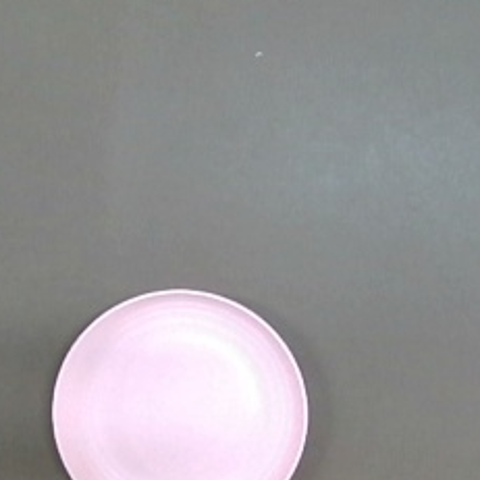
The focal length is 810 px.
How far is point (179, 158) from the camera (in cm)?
62.1
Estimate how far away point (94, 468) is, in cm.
63.8
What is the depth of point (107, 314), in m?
0.614
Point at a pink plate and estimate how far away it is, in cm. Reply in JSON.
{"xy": [179, 393], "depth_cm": 64.0}
